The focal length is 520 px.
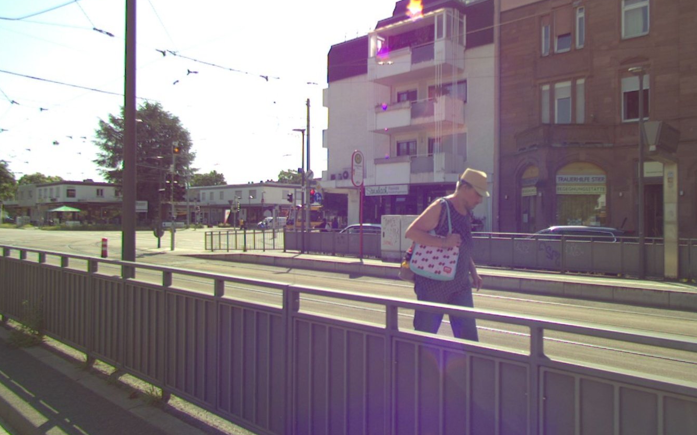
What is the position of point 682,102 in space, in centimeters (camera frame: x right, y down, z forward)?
(1294, -431, 1928)

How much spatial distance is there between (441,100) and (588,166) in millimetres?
7597

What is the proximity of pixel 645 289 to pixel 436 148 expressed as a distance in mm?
19730

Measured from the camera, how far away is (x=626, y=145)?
20.6 metres

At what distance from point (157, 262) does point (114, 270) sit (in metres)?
3.50

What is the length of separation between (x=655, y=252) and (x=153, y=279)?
1237 centimetres

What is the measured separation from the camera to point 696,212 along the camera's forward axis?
62.2 ft

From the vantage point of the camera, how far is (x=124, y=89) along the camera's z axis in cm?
456

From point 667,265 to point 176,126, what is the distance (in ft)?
255

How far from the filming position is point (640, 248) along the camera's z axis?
11.7 m

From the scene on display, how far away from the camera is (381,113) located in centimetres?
2797

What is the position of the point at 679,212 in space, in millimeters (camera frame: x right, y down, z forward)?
(7217, -116, 10912)

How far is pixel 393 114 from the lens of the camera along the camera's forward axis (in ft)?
90.0

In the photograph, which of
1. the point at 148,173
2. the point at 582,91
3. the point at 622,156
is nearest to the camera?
the point at 622,156

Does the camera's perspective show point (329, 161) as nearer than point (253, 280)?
No

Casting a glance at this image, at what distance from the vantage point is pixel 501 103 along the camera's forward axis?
2485cm

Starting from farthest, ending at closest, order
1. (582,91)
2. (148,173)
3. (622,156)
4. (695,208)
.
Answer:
(148,173) → (582,91) → (622,156) → (695,208)

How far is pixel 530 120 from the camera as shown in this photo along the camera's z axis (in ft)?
78.1

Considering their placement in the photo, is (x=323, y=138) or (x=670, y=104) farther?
(x=323, y=138)

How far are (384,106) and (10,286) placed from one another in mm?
22881

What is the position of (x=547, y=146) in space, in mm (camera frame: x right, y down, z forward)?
(8336, -2915, 21251)

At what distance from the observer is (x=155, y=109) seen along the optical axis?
79338 millimetres

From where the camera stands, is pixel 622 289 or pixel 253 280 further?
pixel 253 280
